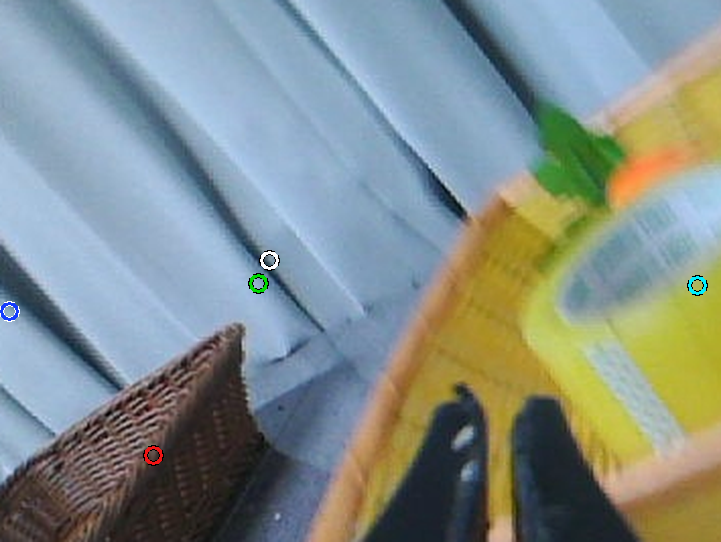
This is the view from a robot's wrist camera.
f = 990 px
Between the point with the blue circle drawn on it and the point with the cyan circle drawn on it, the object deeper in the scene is the point with the blue circle drawn on it.
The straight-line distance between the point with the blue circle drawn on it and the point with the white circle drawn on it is 22.2 centimetres.
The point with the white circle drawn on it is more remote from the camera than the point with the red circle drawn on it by 25.2 centimetres.
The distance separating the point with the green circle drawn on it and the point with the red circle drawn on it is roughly 26.6 centimetres.
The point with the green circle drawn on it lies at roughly 78.9 centimetres from the camera.
